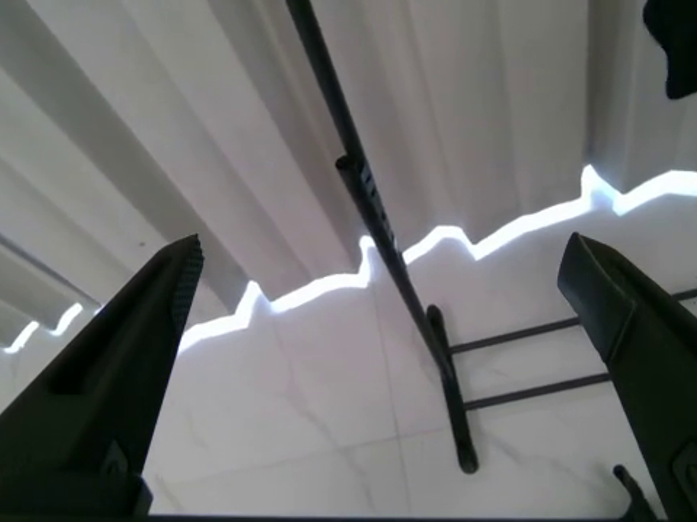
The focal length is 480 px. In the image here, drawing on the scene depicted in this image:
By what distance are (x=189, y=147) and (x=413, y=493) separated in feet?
2.84

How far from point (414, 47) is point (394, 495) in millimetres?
912

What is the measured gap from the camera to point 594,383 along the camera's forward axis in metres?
1.01

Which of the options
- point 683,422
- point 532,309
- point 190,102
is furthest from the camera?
point 532,309

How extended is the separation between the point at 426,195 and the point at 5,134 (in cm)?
90.7

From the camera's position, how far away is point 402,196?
1.19 metres

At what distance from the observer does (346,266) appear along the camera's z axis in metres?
1.30

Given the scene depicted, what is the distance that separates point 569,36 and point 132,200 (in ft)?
3.14

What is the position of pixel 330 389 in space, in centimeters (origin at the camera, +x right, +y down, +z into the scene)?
(-4.7, 32.3, 118.4)

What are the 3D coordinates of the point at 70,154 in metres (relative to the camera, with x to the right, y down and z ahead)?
(-0.560, -0.214, 0.945)

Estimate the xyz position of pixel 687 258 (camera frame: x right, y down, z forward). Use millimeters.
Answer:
(786, -4, 1106)

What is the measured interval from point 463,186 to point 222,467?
90.0cm

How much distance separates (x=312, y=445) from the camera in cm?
111.8

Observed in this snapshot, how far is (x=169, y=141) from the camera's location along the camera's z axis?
3.168 ft

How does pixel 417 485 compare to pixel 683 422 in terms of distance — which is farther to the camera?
pixel 417 485

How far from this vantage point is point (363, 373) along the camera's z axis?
3.888 feet

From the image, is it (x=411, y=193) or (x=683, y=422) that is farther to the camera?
(x=411, y=193)

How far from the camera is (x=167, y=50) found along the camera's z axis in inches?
32.62

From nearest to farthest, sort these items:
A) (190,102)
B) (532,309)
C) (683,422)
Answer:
(683,422) → (190,102) → (532,309)

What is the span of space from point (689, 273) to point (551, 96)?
0.52m

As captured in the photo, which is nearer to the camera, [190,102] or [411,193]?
[190,102]

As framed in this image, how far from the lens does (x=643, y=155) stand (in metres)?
1.13

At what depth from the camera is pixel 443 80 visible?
952 mm
